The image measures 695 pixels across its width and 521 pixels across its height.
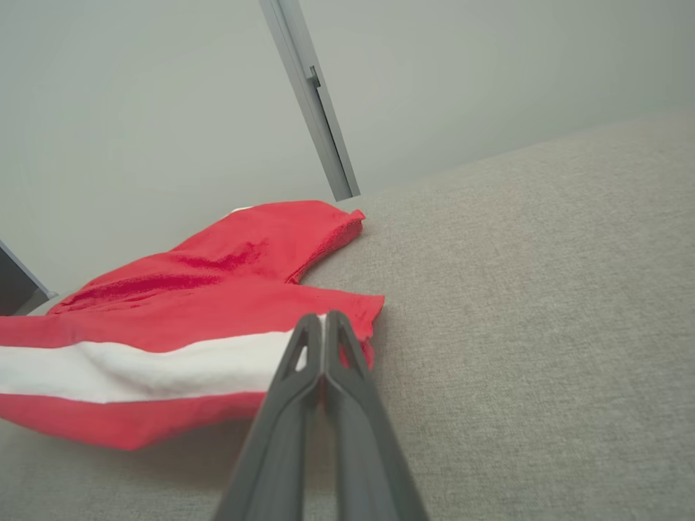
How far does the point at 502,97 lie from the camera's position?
654 millimetres

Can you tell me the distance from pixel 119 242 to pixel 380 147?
0.718 meters

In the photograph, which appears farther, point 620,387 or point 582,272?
point 582,272

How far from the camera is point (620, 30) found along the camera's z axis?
1.918ft

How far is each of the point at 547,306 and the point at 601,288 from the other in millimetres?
31

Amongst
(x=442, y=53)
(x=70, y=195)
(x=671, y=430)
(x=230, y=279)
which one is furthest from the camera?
(x=70, y=195)

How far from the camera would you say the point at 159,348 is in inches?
6.09

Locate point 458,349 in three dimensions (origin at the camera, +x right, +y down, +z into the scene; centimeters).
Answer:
(6.1, 4.9, 20.0)

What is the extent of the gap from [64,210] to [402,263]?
0.979 m

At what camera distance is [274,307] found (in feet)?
0.691

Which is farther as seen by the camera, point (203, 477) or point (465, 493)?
point (203, 477)

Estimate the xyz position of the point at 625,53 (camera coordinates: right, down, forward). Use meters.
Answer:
(0.432, -0.323, 0.600)

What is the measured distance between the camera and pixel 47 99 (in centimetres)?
72.0

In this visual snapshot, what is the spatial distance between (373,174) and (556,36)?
0.357 metres

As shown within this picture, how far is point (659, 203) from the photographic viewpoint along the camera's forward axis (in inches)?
10.06

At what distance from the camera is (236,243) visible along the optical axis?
1.149 ft

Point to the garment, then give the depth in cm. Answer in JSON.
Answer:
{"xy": [164, 326], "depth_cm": 18.2}

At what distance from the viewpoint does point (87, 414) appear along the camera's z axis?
0.471 feet
